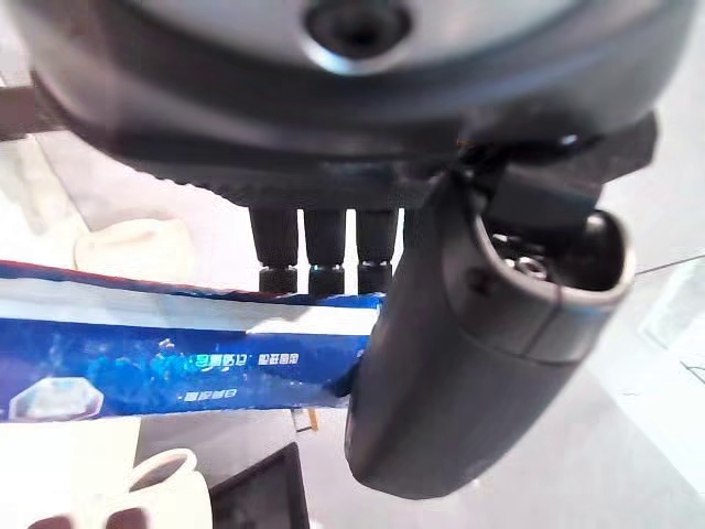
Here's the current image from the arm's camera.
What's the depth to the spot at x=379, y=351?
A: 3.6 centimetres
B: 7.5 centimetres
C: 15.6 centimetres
B
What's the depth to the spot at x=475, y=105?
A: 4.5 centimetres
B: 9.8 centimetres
A
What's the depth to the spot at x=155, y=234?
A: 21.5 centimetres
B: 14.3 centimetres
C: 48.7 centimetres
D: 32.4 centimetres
C
